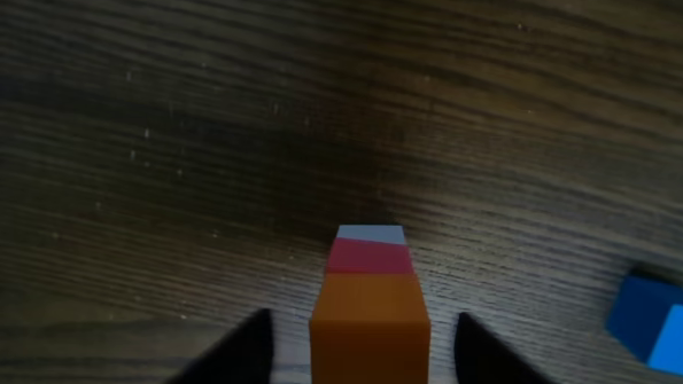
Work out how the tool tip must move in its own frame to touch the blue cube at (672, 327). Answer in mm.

110 millimeters right / 26 millimeters down / 34 millimeters forward

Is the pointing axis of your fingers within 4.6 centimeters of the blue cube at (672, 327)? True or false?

False

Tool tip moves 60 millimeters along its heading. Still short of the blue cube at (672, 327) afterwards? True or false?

False

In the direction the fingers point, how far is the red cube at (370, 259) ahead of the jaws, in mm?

Around 24 millimeters

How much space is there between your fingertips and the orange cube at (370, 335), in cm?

Around 1.7 centimeters

